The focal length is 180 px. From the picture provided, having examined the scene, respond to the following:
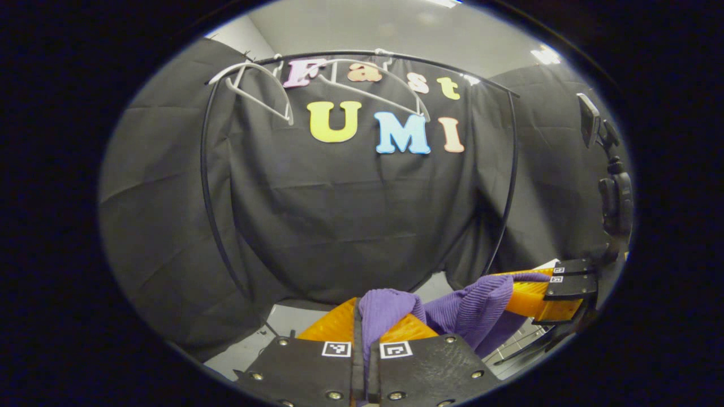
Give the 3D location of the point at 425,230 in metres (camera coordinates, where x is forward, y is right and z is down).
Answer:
(1.052, 0.382, 0.176)

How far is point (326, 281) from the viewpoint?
1.04 meters

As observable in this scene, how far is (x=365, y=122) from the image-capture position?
90.4 cm

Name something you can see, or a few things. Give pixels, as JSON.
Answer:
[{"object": "purple garment", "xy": [464, 308]}]

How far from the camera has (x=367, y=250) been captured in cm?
102.0

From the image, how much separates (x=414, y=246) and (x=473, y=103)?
124.9cm

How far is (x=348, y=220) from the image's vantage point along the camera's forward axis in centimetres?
97.7

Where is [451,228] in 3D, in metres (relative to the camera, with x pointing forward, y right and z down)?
(1.080, 0.585, 0.172)

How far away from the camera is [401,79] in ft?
2.96

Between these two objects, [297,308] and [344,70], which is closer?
[344,70]

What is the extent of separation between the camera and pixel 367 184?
3.136ft

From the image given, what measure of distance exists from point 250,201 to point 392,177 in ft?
2.73

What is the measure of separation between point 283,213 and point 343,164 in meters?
0.46

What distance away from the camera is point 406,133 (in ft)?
3.09

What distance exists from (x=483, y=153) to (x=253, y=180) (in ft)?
4.57

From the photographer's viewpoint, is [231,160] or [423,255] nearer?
[231,160]

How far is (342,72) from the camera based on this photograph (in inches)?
34.28

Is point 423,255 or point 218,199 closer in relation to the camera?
point 218,199
